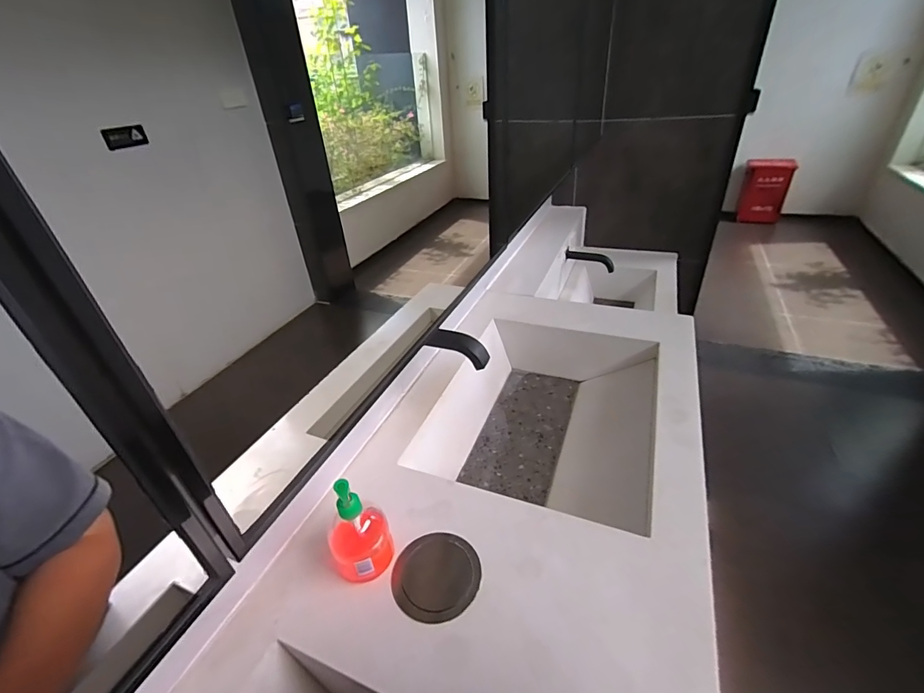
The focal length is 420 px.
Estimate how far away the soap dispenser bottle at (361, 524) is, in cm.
56.7
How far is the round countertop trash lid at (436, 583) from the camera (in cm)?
59.3
